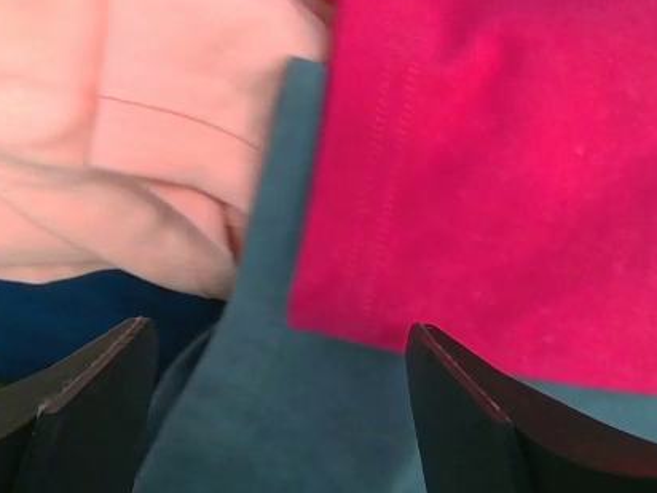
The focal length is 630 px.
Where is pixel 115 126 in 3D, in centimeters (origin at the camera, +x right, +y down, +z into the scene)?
(-5.6, -3.2, 16.3)

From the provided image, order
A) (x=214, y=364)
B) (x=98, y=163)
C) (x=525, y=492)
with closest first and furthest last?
(x=525, y=492) < (x=98, y=163) < (x=214, y=364)

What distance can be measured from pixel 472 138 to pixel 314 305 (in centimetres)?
6.0

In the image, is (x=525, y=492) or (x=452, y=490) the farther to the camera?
(x=452, y=490)

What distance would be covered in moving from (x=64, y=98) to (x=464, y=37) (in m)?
0.108

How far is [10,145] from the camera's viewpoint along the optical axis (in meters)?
0.171

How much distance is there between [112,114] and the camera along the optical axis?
16.2 cm

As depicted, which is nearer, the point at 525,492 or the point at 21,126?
the point at 525,492

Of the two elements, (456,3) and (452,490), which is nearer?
(452,490)

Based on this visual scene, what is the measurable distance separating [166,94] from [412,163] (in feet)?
0.221

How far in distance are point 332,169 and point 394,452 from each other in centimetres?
8.0

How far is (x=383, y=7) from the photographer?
0.542 feet

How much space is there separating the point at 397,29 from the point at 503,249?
0.209 ft

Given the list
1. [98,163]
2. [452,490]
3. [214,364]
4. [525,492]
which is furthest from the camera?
[214,364]

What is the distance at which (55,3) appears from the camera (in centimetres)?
16.0

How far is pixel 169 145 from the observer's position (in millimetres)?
168

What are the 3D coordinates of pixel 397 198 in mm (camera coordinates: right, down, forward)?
(18, -12, 166)

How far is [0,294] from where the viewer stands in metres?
0.218

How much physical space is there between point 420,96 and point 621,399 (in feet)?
0.319

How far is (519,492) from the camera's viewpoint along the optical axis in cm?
8.1

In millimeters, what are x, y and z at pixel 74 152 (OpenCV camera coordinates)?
(-72, -27, 174)

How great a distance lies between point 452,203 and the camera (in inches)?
6.56

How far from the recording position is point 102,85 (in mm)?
160
